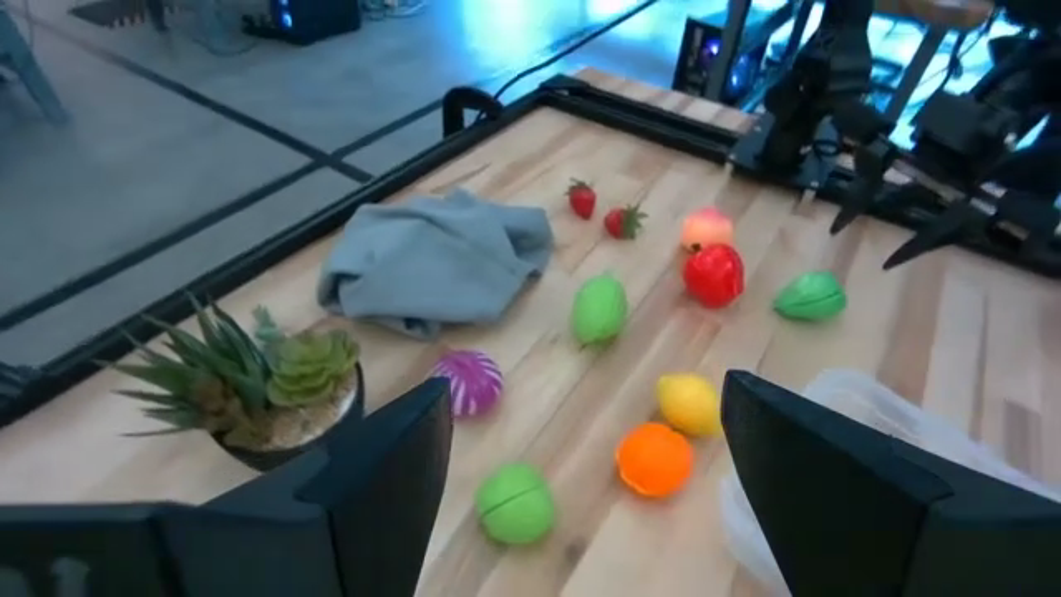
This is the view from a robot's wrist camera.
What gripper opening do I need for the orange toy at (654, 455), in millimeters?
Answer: 50 mm
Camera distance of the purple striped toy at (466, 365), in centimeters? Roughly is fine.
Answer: 41 cm
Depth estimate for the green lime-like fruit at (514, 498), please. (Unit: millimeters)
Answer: 339 mm
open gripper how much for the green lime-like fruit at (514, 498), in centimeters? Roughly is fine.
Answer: 5 cm
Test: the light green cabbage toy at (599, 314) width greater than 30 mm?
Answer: yes
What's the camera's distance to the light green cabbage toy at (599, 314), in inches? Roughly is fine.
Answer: 18 in
